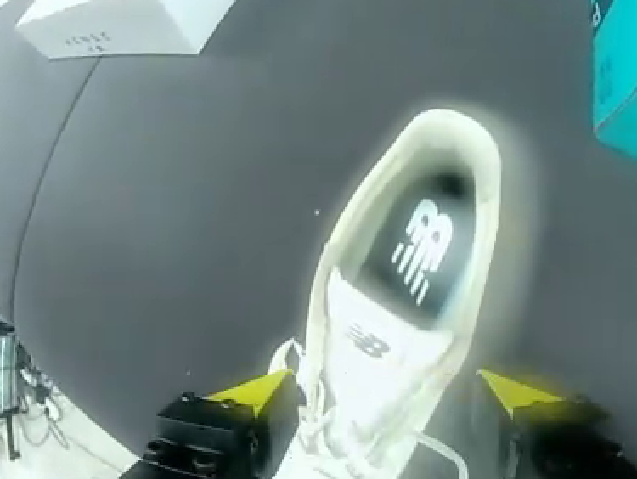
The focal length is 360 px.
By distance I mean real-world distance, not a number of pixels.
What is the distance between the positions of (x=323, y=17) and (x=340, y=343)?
303 mm

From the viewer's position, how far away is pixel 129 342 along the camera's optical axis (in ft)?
0.941

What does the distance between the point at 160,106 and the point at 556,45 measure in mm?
392

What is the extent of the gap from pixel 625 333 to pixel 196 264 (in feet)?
1.147

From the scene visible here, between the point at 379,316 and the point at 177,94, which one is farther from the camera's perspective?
the point at 177,94

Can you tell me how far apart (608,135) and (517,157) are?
8.8cm

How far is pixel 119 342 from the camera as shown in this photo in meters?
0.290

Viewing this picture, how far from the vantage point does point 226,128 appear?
0.299m

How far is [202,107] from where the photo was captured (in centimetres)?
31.0

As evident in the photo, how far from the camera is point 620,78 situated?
17.7 cm

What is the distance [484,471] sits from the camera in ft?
0.664

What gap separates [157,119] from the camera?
12.69 inches

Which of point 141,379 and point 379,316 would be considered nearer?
point 379,316

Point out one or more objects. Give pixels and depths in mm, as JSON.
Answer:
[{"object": "dark insole", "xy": [428, 242], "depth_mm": 202}, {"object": "shoe", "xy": [403, 291], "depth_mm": 204}]

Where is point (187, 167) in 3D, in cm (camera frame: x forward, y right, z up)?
(30.1, -11.8, 6.3)

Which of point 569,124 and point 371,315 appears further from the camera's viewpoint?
point 569,124

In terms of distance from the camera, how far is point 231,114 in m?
0.301

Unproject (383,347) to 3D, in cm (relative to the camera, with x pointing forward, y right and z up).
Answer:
(12.7, 2.3, -4.0)
